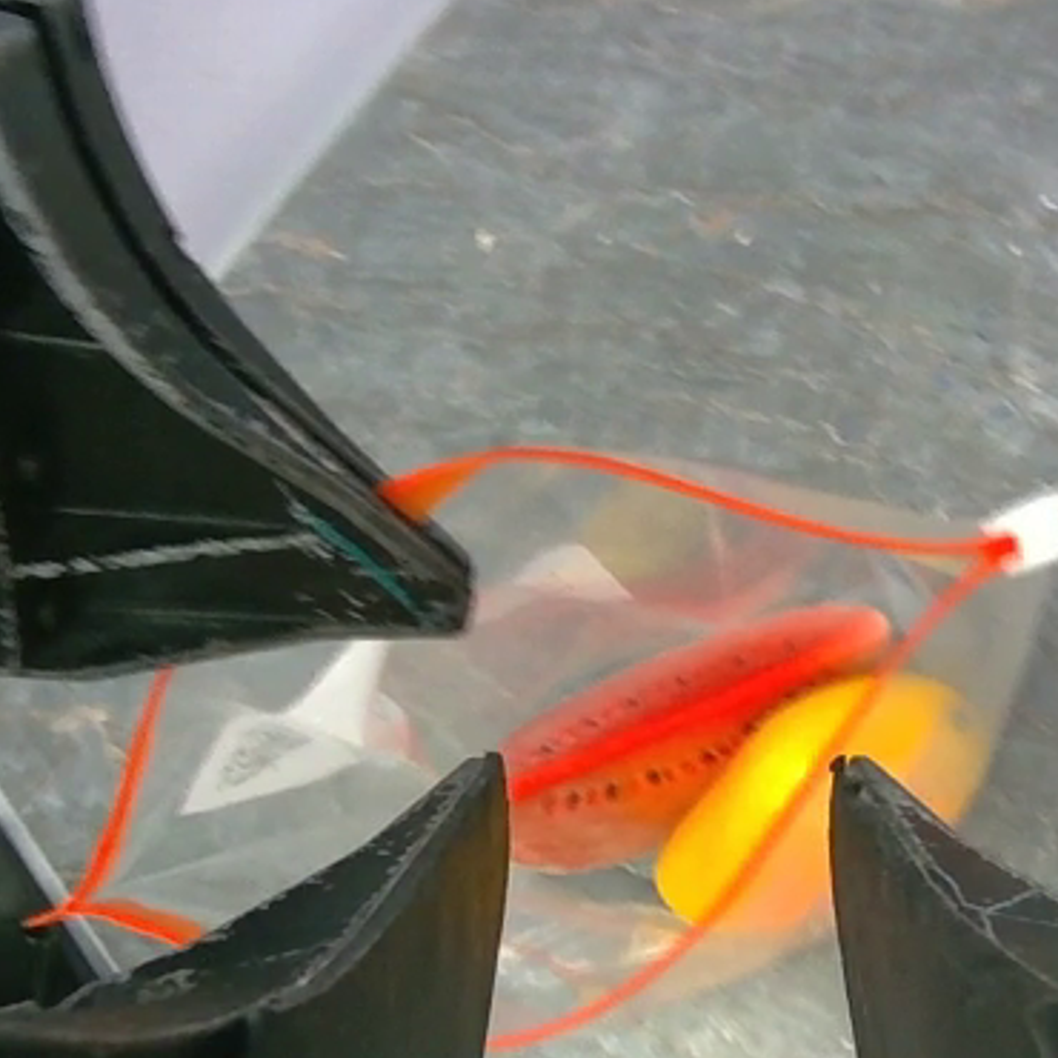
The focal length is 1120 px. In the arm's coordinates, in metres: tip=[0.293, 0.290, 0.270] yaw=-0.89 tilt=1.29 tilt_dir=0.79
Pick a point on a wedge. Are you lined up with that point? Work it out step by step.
Wedge: pixel (681, 704)
Going straight down, the gripper lands at: (946, 962)
Offset right in the image: about -0.069 m
Offset up in the image: about 0.077 m
Image right, in the arm's axes = (cos(yaw), sin(yaw)) = (cos(-0.89), sin(-0.89)) = (0.629, -0.777)
Image up, in the arm's axes = (-sin(yaw), cos(yaw)) = (0.777, 0.629)
Move = offset right * image right + offset up * image up = -0.069 * (0.629, -0.777) + 0.077 * (0.777, 0.629) = (0.016, 0.102) m
New position = tip + move = (0.293, 0.290) + (0.016, 0.102) = (0.309, 0.392) m
Distance to move = sqrt(0.016^2 + 0.102^2) = 0.103 m
Lined up (within 0.02 m)? 0.103 >= 0.02, so no
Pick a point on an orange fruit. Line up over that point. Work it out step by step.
Orange fruit: pixel (767, 790)
Going straight down, the gripper lands at: (946, 962)
Offset right in the image: about -0.039 m
Offset up in the image: about 0.044 m
Image right, in the arm's axes = (cos(yaw), sin(yaw)) = (cos(-0.89), sin(-0.89)) = (0.629, -0.777)
Image up, in the arm's axes = (-sin(yaw), cos(yaw)) = (0.777, 0.629)
Move = offset right * image right + offset up * image up = -0.039 * (0.629, -0.777) + 0.044 * (0.777, 0.629) = (0.010, 0.058) m
New position = tip + move = (0.293, 0.290) + (0.010, 0.058) = (0.303, 0.348) m
Distance to move = sqrt(0.010^2 + 0.058^2) = 0.059 m
Lined up before the move (within 0.02 m)? 0.059 >= 0.02, so no
